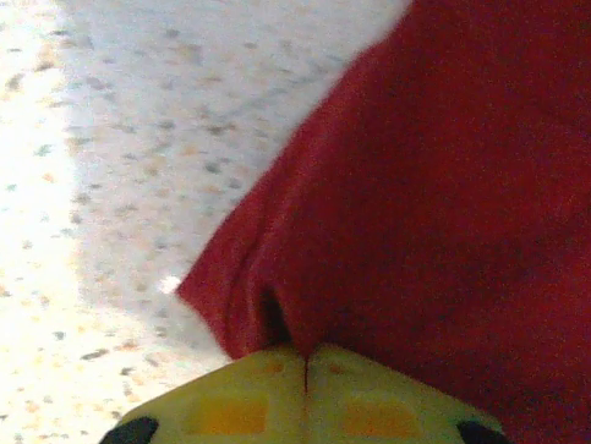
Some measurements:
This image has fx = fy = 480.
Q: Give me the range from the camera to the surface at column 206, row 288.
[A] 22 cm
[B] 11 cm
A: [B]
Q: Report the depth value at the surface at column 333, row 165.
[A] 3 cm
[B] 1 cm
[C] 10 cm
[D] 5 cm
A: [C]
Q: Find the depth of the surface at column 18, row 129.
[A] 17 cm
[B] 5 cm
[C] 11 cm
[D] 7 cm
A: [C]
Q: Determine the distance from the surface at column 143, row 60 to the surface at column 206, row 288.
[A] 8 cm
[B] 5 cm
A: [B]
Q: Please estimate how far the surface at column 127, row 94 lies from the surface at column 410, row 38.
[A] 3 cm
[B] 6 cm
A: [B]
